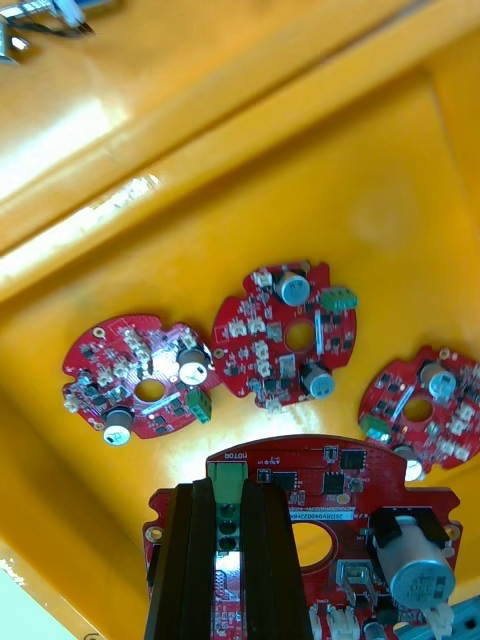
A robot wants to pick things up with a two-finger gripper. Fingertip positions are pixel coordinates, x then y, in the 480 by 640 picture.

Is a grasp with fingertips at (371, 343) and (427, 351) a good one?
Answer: No

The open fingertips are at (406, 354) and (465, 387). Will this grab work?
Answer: Yes

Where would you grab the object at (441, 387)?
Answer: [[403, 373], [457, 379]]

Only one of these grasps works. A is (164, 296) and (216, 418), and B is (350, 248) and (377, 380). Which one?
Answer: A

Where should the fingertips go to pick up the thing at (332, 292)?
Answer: [[204, 289], [242, 413]]

